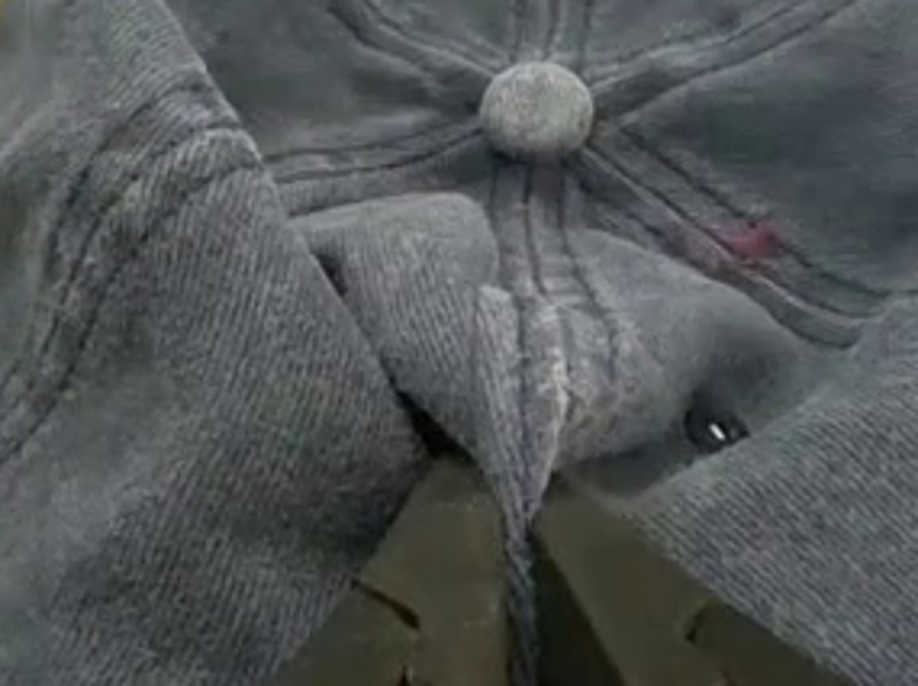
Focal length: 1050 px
1. How far is it from the top button at (536, 98) over to the denim at (149, 272)? Use cm.
8.5 centimeters
2. Give your best guess for how wide the top button at (536, 98) is. Use cm.
1.9 centimeters
3. Camera-to-top button at (536, 98) range? Use cm.
17.9 centimeters
